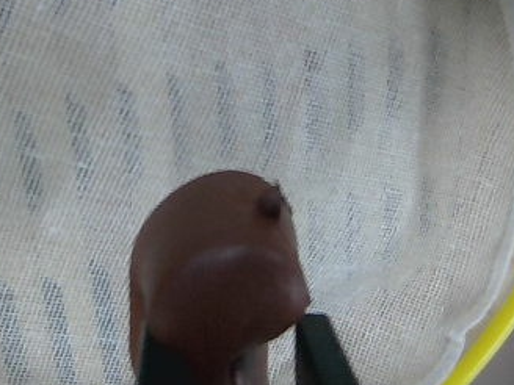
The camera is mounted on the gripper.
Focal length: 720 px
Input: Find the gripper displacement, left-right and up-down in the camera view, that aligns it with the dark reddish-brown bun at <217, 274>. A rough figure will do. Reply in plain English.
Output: The lateral and vertical move bringing the gripper in line with the dark reddish-brown bun at <217, 274> is 6 millimeters to the left and 31 millimeters up.
